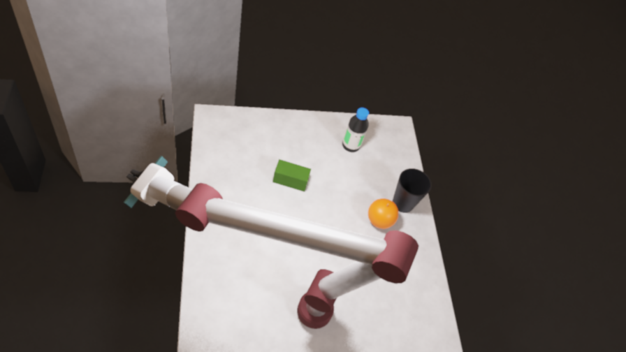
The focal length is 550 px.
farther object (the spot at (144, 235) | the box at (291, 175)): the spot at (144, 235)
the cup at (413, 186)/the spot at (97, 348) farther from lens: the spot at (97, 348)
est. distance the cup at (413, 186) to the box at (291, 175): 0.32 metres
